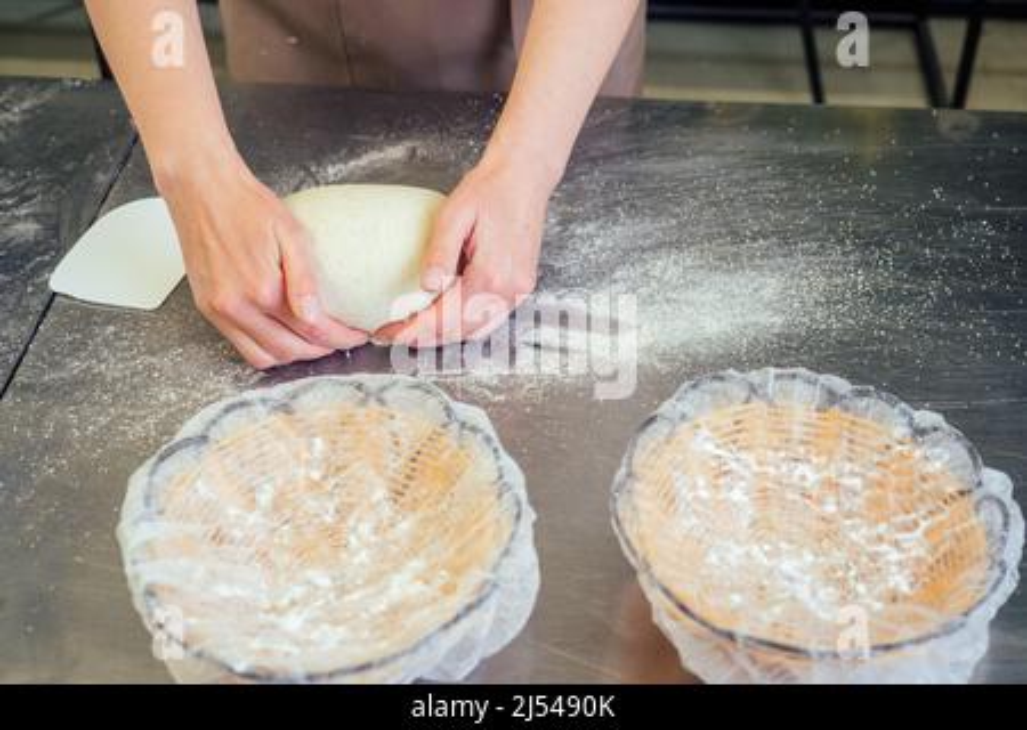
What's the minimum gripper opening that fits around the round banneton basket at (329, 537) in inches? ~9.0 inches
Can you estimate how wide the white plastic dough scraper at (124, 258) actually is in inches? ~3.6 inches
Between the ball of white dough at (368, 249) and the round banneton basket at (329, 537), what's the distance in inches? ~8.9 inches
